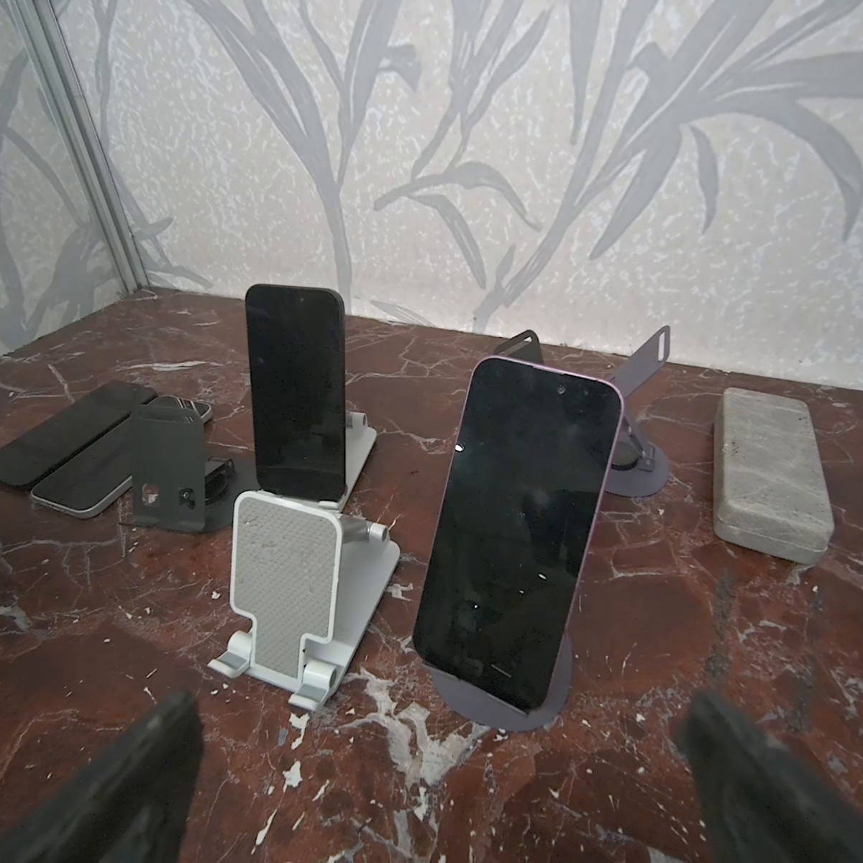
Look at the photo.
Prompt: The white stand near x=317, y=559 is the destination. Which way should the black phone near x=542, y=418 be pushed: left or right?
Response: left

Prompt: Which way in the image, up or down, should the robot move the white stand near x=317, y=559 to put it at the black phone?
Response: up

